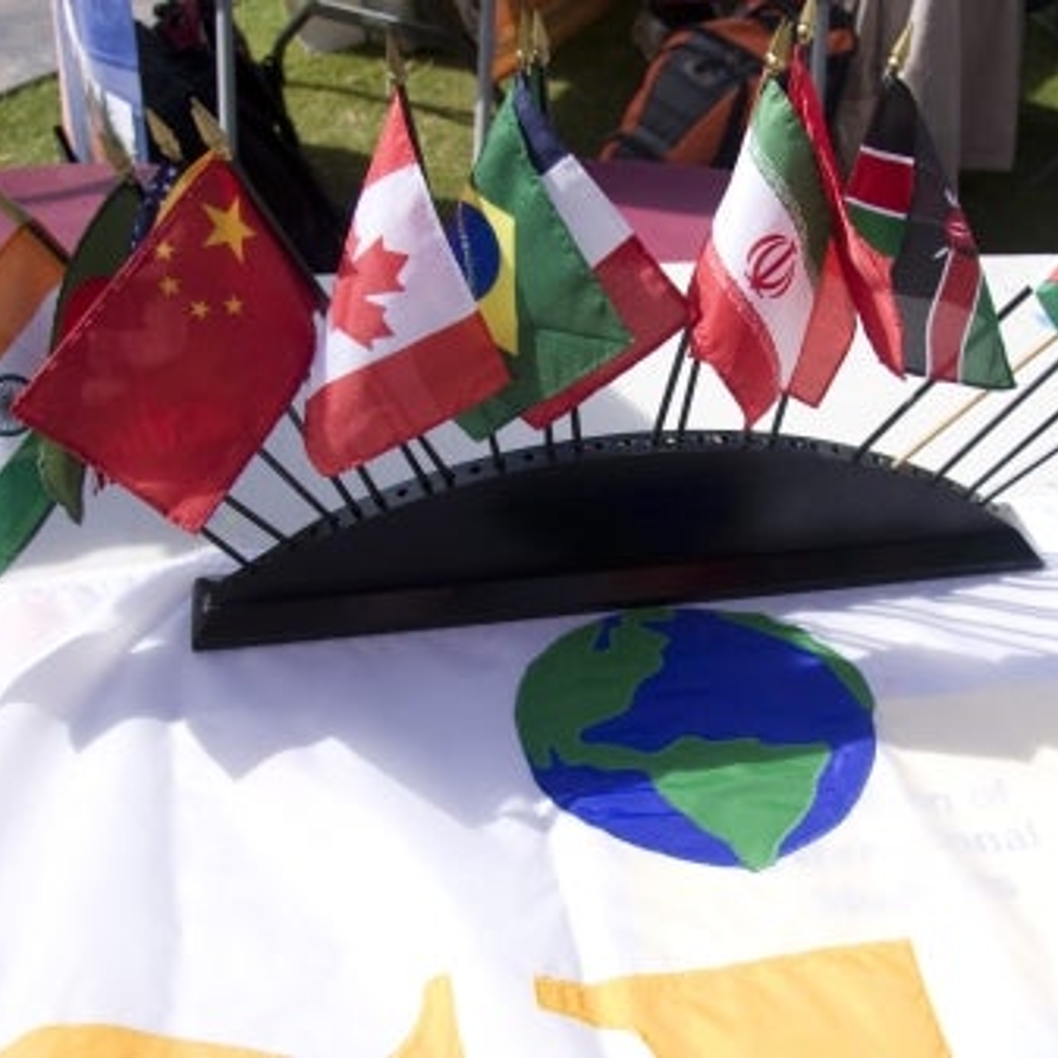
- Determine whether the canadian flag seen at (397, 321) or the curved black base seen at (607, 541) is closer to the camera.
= canadian flag
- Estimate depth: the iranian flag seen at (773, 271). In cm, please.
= 100.3
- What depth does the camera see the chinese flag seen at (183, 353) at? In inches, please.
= 37.4
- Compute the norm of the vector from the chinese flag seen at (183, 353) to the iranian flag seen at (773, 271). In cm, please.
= 26.9
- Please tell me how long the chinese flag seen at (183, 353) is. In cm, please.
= 13.7
